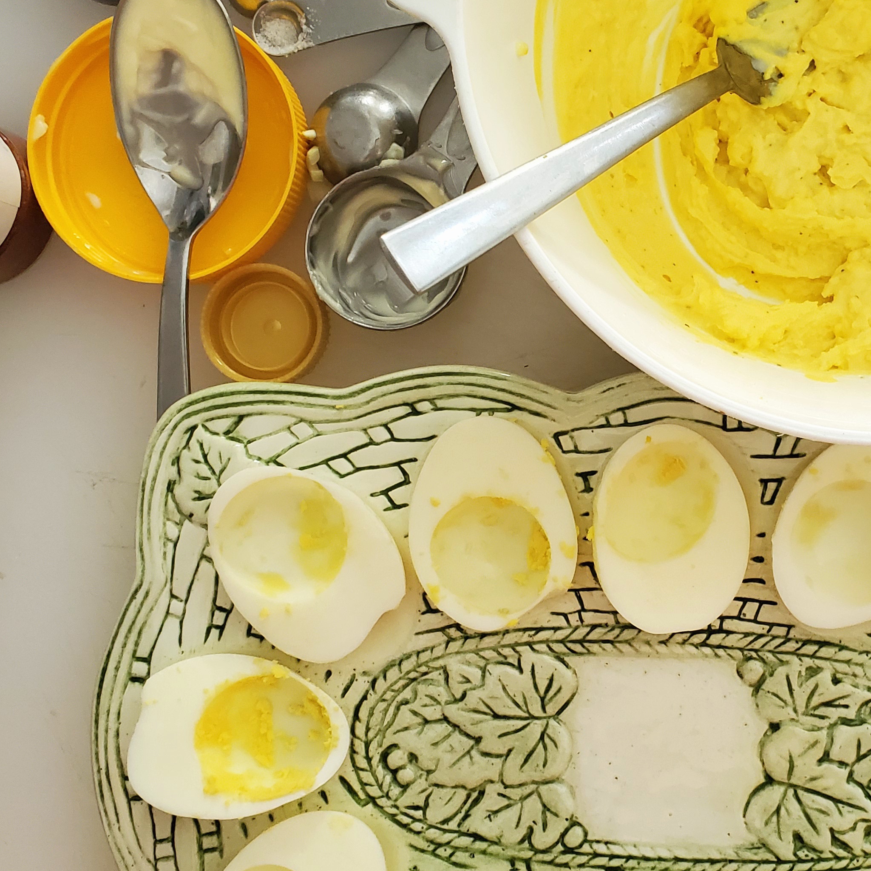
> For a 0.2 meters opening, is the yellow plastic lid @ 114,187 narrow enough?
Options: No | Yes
Yes
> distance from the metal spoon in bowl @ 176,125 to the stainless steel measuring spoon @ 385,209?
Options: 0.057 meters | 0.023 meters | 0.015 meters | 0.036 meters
0.057 meters
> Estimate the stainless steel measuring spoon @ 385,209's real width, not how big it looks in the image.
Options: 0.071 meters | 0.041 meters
0.041 meters
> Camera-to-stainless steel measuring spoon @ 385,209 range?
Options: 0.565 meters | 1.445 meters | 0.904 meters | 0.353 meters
0.353 meters
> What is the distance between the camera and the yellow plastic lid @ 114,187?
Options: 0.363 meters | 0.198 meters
0.363 meters
